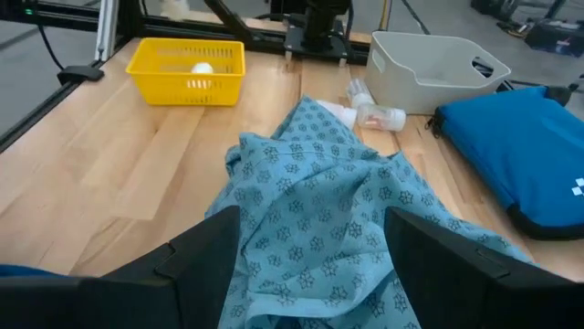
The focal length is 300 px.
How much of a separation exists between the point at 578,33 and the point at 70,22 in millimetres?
4668

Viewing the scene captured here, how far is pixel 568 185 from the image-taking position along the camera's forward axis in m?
0.302

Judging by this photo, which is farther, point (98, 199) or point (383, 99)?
point (383, 99)

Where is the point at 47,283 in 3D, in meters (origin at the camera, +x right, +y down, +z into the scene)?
(-0.027, 0.013, 0.033)

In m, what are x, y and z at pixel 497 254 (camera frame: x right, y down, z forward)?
(0.049, 0.020, 0.069)

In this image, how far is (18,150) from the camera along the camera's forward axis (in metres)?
0.337

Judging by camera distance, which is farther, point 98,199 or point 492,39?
point 492,39

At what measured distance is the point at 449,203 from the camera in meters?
0.347

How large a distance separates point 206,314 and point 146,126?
1.212 ft

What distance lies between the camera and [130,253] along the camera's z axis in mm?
263

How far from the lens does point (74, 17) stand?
22.64 inches

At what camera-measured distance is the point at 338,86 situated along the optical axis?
0.519 meters

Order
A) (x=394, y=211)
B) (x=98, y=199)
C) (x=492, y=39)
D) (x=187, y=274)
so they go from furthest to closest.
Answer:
(x=492, y=39) > (x=98, y=199) > (x=394, y=211) > (x=187, y=274)

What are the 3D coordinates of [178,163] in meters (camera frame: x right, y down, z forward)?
(-0.131, -0.007, 0.348)

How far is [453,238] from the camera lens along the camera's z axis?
7.8cm

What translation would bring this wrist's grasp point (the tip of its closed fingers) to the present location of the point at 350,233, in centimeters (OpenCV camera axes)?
(2.6, 2.0, 6.8)

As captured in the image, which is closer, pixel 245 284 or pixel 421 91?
pixel 245 284

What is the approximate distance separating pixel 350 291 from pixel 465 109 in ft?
1.201

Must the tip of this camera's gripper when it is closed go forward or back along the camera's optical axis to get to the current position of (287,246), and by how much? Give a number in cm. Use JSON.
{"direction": "forward", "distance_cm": 7.8}

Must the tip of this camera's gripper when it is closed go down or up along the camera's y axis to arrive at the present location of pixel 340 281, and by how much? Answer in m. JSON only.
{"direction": "down", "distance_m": 0.042}

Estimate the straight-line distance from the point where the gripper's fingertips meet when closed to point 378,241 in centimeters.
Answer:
8.6

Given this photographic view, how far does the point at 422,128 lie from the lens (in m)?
0.453

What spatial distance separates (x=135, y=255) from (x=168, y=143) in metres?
0.153

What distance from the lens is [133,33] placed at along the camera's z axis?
1.890ft

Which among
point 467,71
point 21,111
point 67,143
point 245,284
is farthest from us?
point 467,71

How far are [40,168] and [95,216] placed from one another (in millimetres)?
102

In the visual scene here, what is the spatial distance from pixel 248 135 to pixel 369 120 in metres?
0.258
